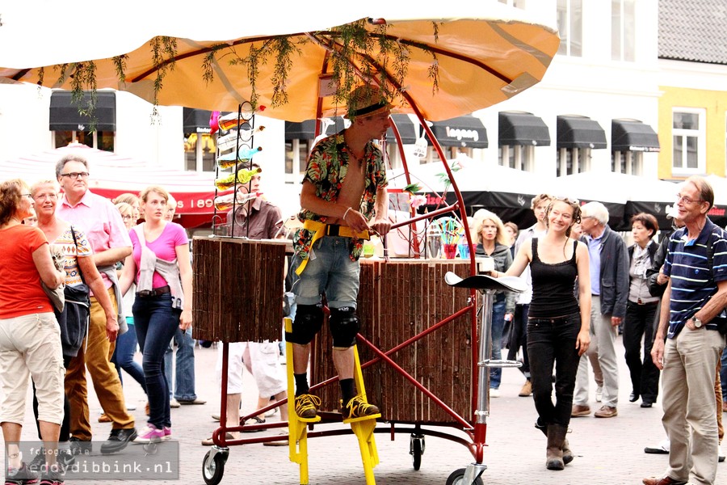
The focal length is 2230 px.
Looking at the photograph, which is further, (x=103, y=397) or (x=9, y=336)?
(x=103, y=397)

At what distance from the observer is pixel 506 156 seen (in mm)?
64001

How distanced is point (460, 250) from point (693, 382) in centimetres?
304

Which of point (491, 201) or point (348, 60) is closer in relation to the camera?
point (348, 60)

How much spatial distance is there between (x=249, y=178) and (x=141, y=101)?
35251 mm

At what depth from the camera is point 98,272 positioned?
15.3m

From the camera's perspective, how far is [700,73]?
7197cm

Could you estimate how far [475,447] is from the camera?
13.8 m

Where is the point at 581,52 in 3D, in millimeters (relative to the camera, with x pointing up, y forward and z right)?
(5720, 67107, 6546)

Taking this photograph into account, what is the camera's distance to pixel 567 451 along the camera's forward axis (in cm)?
1682

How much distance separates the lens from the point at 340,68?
12.9 m

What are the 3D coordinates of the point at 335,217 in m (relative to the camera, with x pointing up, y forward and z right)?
(0.15, 13.35, -0.17)

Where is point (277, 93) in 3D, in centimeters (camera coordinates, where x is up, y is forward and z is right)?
(98, 1467, -57)

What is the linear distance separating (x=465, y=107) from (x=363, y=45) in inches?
127

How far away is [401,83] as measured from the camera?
45.5 ft

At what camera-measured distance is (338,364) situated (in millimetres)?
13553

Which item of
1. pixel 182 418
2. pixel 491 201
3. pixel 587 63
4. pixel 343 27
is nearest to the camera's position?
pixel 343 27

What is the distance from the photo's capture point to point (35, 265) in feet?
45.0

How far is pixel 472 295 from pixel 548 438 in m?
2.67

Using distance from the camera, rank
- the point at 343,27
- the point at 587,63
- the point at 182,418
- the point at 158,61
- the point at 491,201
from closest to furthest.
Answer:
the point at 343,27
the point at 158,61
the point at 182,418
the point at 491,201
the point at 587,63

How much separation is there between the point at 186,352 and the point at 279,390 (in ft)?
13.4

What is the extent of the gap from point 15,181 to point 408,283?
2592mm

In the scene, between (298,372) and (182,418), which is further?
(182,418)
